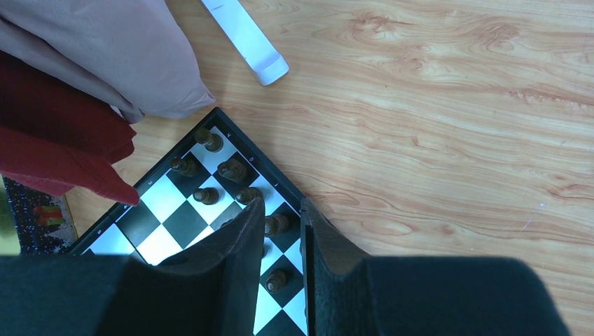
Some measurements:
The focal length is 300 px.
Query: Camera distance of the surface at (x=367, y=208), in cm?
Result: 27.3
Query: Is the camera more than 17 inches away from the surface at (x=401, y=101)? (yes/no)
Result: no
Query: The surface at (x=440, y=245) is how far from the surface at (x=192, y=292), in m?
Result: 0.263
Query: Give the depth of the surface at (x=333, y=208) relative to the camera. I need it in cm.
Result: 27.5
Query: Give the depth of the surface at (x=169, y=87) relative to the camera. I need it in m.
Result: 0.187
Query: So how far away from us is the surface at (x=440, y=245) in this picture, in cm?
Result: 26.2
